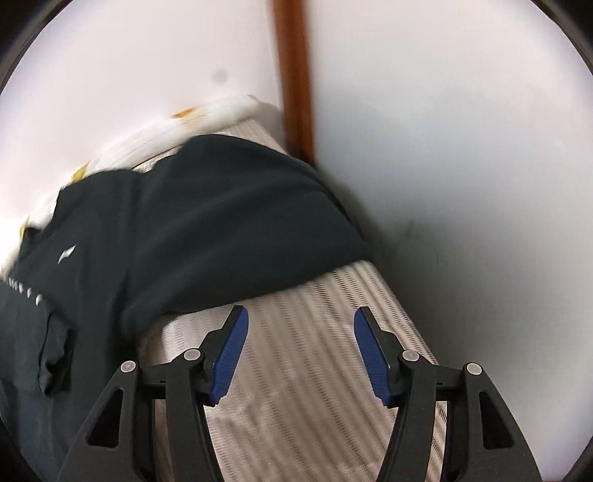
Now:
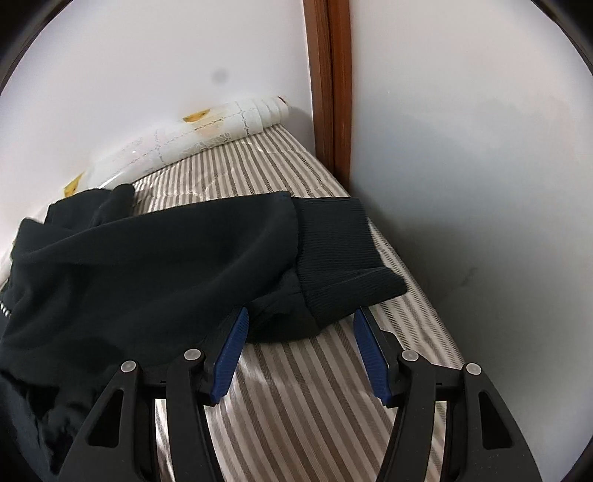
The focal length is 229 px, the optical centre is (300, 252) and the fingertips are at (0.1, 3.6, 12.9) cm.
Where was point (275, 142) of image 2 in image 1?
[249, 132]
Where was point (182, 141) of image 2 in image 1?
[174, 133]
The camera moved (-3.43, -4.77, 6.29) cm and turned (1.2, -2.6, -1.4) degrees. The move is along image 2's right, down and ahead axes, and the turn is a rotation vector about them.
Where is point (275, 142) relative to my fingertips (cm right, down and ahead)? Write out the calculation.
In image 1: (249, 132)
Lens distortion: too large to triangulate
Depth ~ 24.6 cm
Right of the camera ~ -2.9 cm
Down from the camera ~ -13.0 cm
From the fingertips = (right, down, depth) - fingertips = (-2.9, -13.0, 24.6) - (0.1, 3.6, 12.9) = (-3.0, -16.6, 11.7) cm
Between the fingers? no
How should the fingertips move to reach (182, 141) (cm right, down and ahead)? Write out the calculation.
In image 1: (174, 133)
Lens distortion: too large to triangulate
Depth ~ 24.2 cm
Right of the camera ~ -15.2 cm
Down from the camera ~ -14.3 cm
From the fingertips = (right, down, depth) - fingertips = (-15.2, -14.3, 24.2) - (0.1, 3.6, 12.9) = (-15.3, -17.9, 11.3) cm
Between the fingers? no
